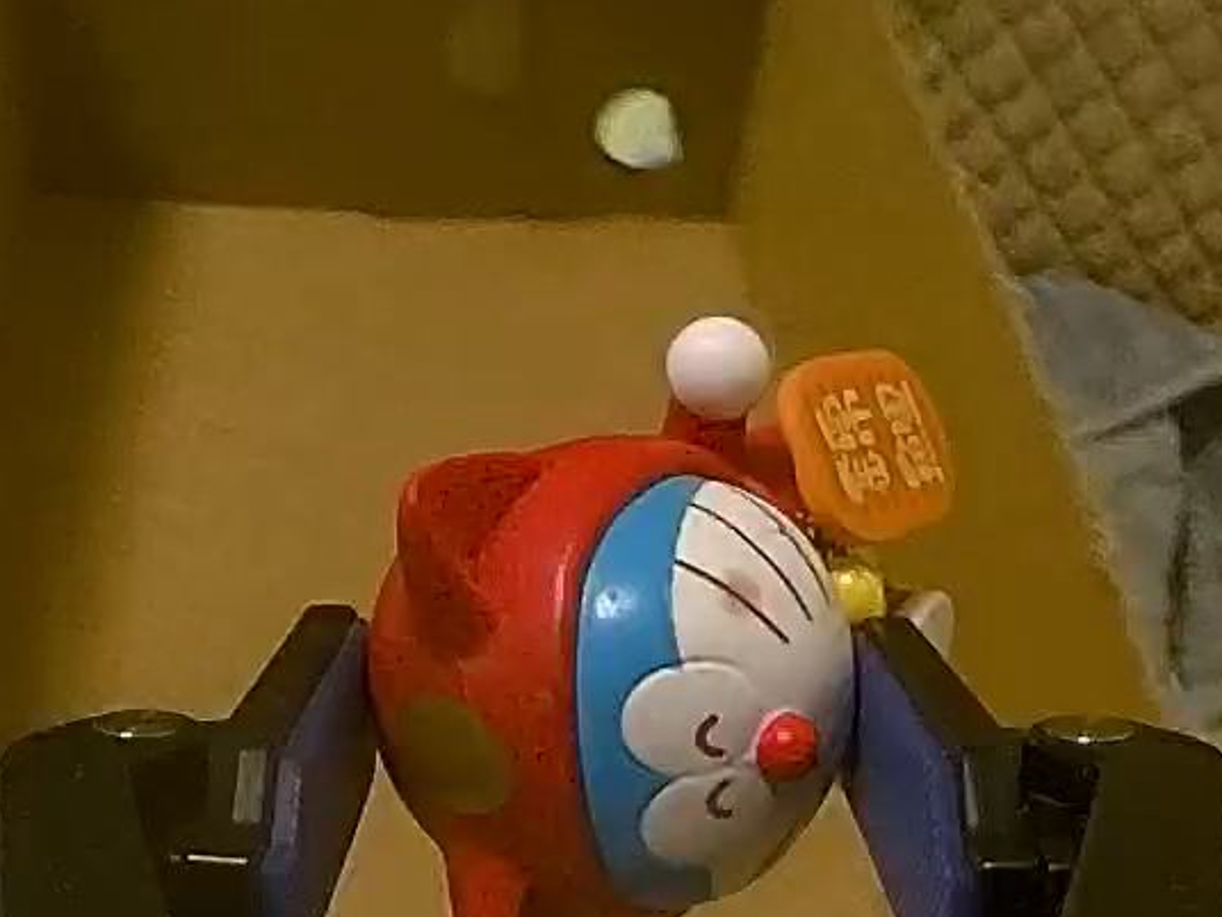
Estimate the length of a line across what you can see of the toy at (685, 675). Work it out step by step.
True size ≈ 3.6 cm
Endpoints: (561, 444), (780, 852)
Apparent size = sqrt((780 - 561)^2 + (852 - 444)^2) = 463 px
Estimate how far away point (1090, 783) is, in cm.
9.4
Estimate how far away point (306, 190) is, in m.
0.480
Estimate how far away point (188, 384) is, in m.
0.425
